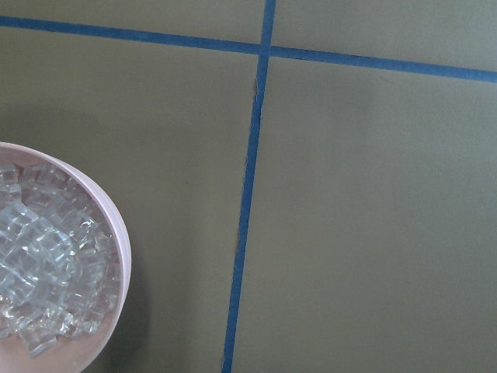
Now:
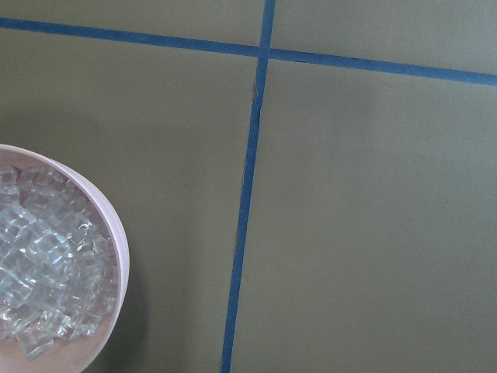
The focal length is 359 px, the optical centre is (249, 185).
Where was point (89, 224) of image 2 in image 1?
[91, 222]
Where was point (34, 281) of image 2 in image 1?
[36, 279]
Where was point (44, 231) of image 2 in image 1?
[46, 229]
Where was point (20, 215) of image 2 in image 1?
[22, 213]
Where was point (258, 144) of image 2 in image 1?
[259, 141]
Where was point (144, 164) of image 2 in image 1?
[145, 162]
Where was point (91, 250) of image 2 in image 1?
[93, 248]
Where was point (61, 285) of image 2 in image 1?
[64, 283]
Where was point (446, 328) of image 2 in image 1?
[447, 325]
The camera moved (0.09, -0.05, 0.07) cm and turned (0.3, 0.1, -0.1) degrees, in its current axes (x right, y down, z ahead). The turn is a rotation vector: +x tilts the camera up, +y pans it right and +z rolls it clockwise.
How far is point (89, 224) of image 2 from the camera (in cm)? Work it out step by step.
Match in image 1: (91, 222)
Lens distortion: small
With the camera's turn undone = (91, 222) rotated by (-0.3, -0.1, 0.1) degrees = (90, 224)
Disparity in x = 90 - 89 = 1 px, too small to triangulate
Depth by eye ≈ 31.2 cm
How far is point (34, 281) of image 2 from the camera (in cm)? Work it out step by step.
Match in image 1: (36, 279)
Lens distortion: small
With the camera's turn undone = (36, 279) rotated by (-0.3, -0.1, 0.1) degrees = (35, 281)
Disparity in x = 35 - 34 = 1 px, too small to triangulate
Depth by eye ≈ 30.8 cm
